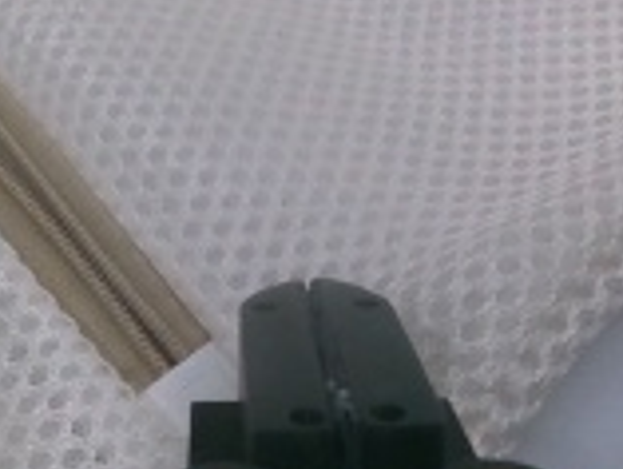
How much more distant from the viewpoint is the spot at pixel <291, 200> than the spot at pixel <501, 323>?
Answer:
The spot at pixel <291, 200> sits deeper in the scene than the spot at pixel <501, 323>, by 0.9 inches.
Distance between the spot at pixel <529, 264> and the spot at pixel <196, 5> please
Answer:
The spot at pixel <196, 5> lies at a distance from the spot at pixel <529, 264> of about 3.5 inches.
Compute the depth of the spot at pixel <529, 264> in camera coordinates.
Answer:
Looking through the camera, the spot at pixel <529, 264> is about 4.2 inches away.
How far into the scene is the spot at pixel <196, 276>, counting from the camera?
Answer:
The spot at pixel <196, 276> is at a depth of 4.4 inches.
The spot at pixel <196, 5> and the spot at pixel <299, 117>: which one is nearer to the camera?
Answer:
In the comparison between the spot at pixel <196, 5> and the spot at pixel <299, 117>, the closer to the camera is the spot at pixel <299, 117>.
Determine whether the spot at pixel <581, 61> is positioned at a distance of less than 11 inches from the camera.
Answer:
Yep
